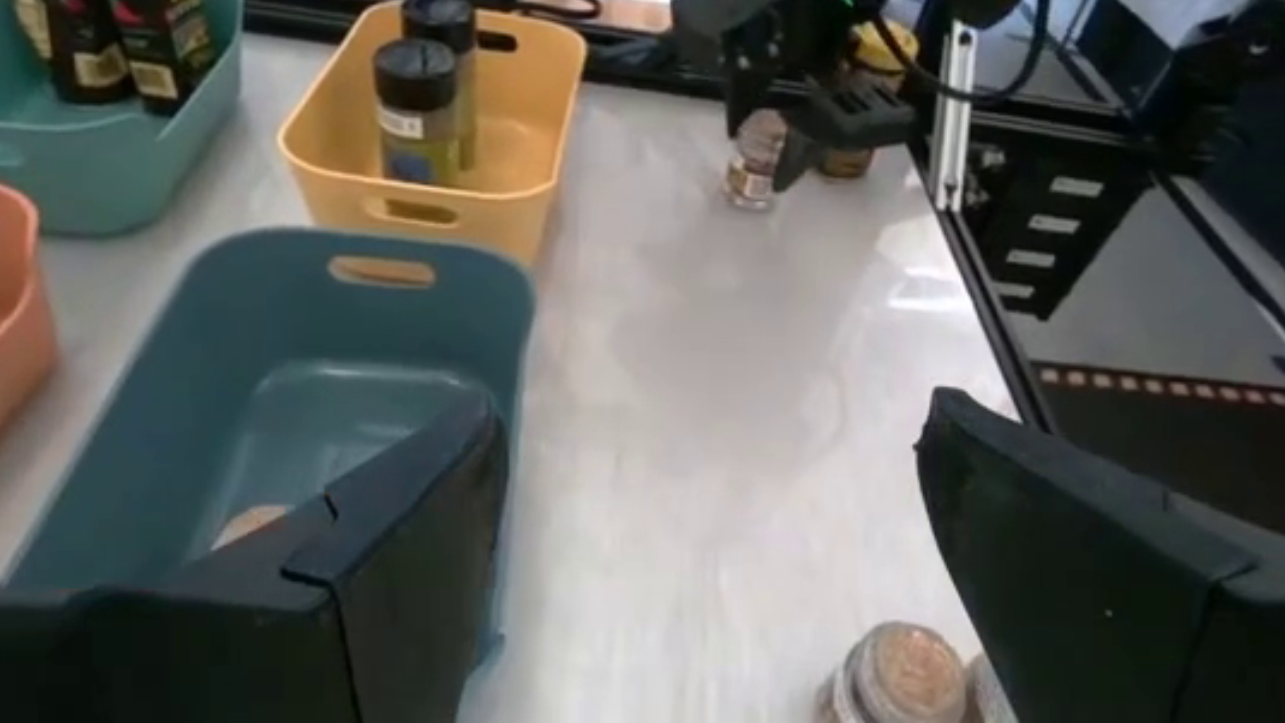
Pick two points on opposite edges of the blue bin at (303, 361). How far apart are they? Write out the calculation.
Physical span ≈ 17.2 cm
Edge pixels: (84, 448), (531, 290)
Span in the image = √((531 − 84)² + (448 − 290)²) = 474 px
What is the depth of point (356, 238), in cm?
34.3
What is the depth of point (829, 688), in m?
0.30
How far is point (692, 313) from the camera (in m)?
0.46
